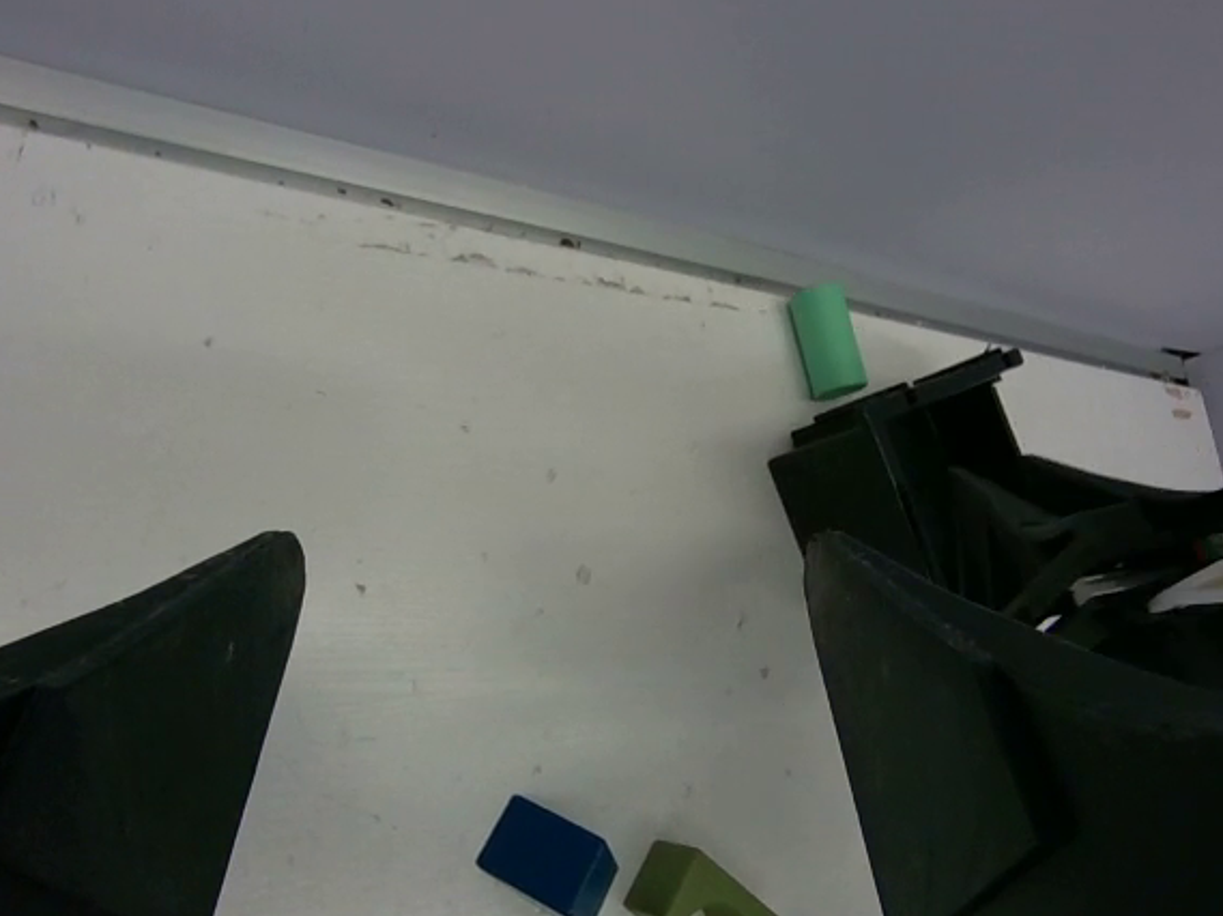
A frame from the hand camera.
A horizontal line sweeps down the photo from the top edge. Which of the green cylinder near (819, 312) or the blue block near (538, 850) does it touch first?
the green cylinder

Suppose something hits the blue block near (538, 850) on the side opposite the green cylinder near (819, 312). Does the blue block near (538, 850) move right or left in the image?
right

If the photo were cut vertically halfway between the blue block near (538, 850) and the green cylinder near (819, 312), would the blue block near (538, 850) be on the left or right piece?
left

